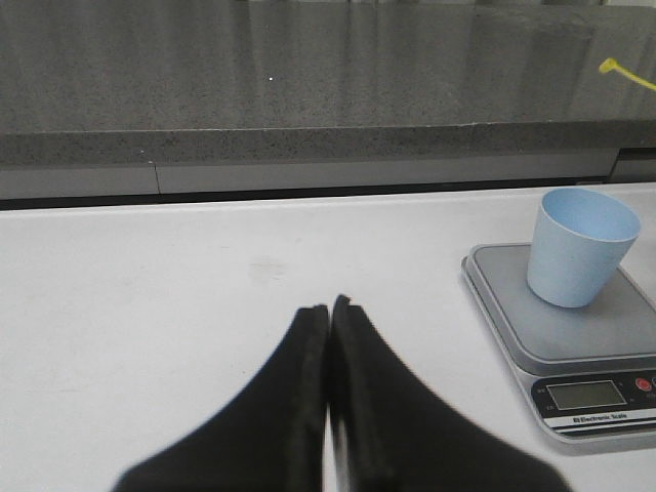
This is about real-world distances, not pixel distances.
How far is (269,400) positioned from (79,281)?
0.474 meters

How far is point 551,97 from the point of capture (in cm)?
67.1

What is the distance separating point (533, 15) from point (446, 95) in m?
0.553

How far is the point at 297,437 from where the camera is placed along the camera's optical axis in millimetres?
66

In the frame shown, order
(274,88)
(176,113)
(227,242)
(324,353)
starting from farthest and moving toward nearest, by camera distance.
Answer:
1. (274,88)
2. (176,113)
3. (227,242)
4. (324,353)

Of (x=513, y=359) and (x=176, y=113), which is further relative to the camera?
(x=176, y=113)

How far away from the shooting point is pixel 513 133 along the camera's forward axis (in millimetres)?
610

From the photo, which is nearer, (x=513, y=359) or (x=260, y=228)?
(x=513, y=359)

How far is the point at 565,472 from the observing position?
349mm

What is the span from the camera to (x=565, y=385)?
1.272 ft

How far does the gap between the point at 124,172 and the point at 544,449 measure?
0.498 m

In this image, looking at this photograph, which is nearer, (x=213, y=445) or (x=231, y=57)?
(x=213, y=445)

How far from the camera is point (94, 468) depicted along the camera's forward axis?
34.1 centimetres

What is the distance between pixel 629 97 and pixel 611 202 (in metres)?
0.345

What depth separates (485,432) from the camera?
0.067 metres

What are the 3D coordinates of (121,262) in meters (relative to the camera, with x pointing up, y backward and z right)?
(-0.040, -0.515, -0.211)

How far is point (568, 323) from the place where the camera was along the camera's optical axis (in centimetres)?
41.9

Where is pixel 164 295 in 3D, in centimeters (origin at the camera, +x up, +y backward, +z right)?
(-6.9, -47.8, -15.6)

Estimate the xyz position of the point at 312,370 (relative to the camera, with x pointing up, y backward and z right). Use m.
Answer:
(-0.026, -0.089, -0.003)

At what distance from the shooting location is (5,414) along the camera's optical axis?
0.371 metres

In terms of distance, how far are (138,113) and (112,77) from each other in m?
0.129

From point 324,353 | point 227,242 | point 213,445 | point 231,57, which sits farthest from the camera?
point 231,57

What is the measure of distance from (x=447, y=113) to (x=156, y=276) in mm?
386
